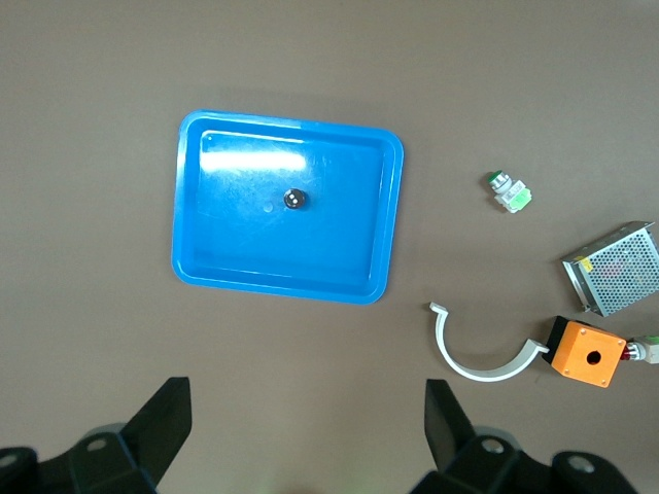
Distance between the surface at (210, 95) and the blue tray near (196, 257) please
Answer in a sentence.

In the real scene, the surface at (210, 95) and the blue tray near (196, 257) are separated by 25.3 centimetres, point to point.

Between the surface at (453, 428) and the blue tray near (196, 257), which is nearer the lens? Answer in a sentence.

Comparing the blue tray near (196, 257) and the surface at (453, 428), the smaller distance from the camera belongs to the surface at (453, 428).

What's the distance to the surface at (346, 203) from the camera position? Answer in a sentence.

The range from the camera to the surface at (346, 203) is 62.2 centimetres.

